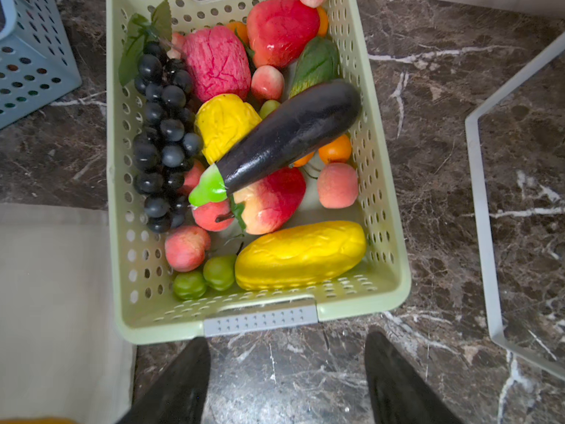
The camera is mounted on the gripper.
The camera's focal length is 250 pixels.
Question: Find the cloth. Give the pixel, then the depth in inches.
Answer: no cloth in view

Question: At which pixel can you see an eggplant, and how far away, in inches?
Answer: (290, 136), 7.3 inches

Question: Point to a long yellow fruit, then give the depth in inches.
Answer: (300, 255), 8.1 inches

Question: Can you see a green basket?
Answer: yes

